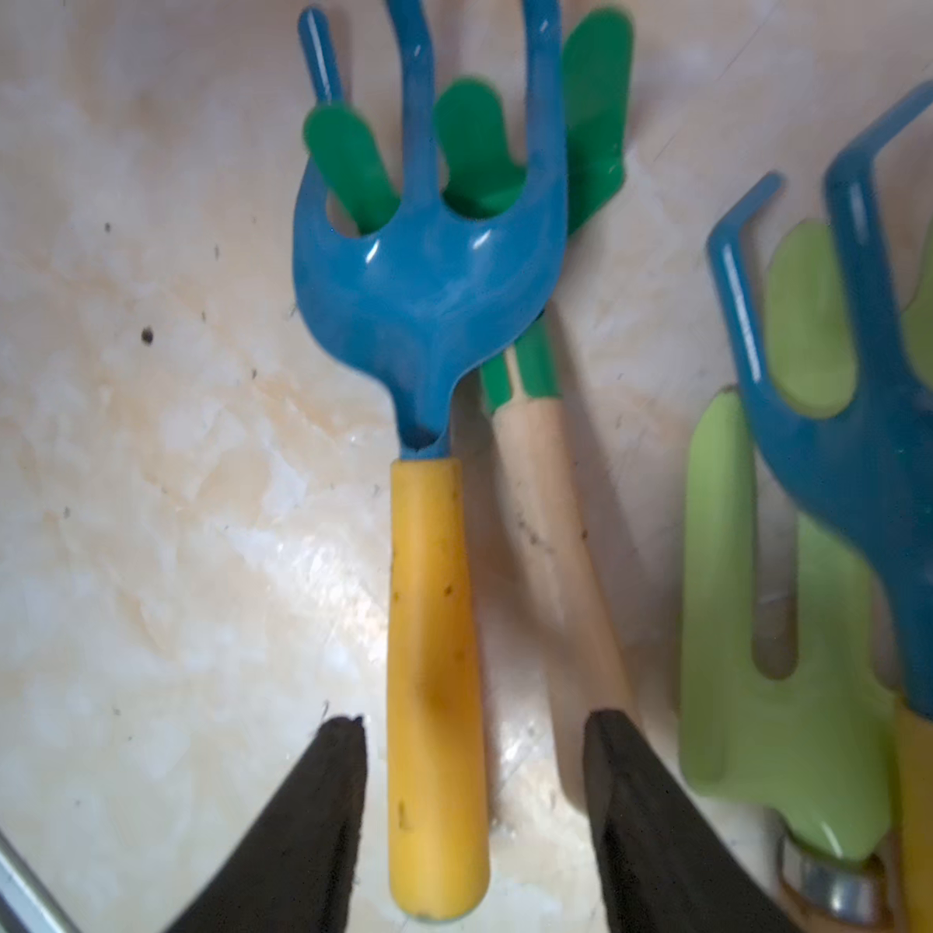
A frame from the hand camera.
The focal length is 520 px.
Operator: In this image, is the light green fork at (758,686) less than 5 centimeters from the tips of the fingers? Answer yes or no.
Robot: No
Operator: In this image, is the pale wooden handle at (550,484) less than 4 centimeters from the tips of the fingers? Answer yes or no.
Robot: No
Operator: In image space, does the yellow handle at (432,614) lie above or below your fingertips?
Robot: Above
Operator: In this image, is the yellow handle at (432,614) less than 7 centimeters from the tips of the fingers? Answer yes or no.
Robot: Yes
